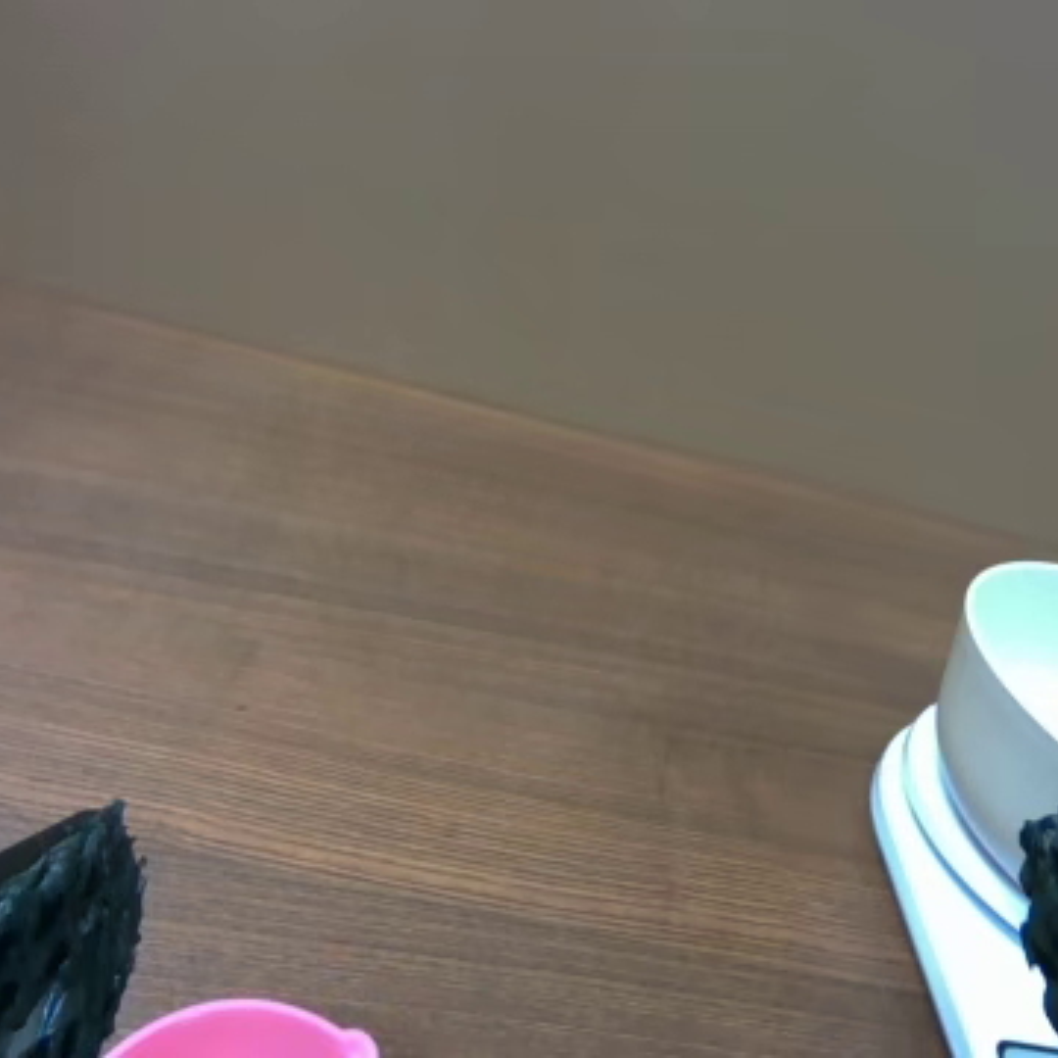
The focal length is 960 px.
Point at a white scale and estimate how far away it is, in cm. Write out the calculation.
Pixel: (962, 897)
Opposite edges: (902, 911), (1005, 876)
Size in pixels = √((1005 - 902)² + (911 - 876)²) = 109 px
Actual size ≈ 3.6 cm
Distance from the camera = focal length · actual size / size in pixels = 960 · 3.6 / 109 = 31.7 cm
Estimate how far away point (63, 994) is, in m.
0.083
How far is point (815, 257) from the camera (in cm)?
57.5
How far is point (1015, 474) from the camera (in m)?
0.647
